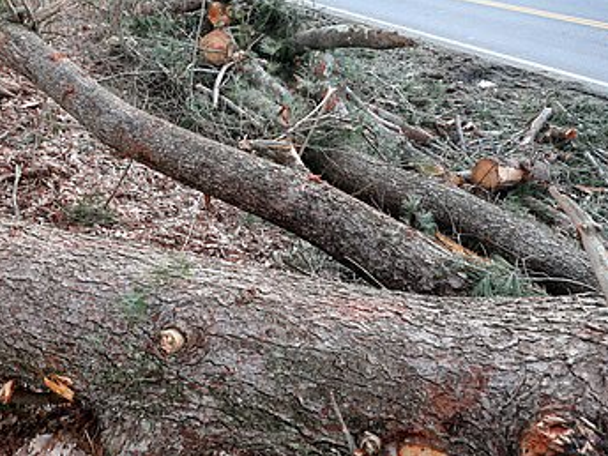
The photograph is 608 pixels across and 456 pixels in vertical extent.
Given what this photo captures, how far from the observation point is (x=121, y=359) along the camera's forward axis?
1.80 metres

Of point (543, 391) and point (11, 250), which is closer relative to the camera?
point (543, 391)

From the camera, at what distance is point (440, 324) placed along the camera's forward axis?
1928mm

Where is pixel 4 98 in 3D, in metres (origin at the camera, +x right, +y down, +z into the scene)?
(-2.91, -1.26, 4.56)

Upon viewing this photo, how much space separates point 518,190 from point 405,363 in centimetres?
353

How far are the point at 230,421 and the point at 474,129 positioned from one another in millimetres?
5041

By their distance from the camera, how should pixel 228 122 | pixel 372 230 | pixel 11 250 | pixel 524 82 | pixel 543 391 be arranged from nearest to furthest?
pixel 543 391, pixel 11 250, pixel 372 230, pixel 228 122, pixel 524 82

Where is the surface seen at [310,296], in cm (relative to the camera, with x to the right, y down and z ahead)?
(1, 25, 203)

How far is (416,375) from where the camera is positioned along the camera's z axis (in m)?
1.76

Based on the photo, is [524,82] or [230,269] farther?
[524,82]

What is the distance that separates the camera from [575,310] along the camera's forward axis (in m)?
1.96

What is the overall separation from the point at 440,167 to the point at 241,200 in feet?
7.51

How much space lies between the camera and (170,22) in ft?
19.7

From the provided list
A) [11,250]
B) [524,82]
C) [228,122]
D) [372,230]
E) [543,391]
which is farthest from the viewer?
[524,82]

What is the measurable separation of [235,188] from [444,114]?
12.6 ft

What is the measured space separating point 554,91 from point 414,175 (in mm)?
3739

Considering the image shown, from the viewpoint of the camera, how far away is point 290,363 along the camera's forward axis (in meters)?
1.79

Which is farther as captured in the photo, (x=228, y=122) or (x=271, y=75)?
(x=271, y=75)

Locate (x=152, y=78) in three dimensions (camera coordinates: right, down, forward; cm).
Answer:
(-163, -161, 533)

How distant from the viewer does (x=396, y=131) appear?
5.52 meters

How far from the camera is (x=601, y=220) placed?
4.91 meters

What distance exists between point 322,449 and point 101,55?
5363mm

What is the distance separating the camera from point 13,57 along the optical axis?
4162mm
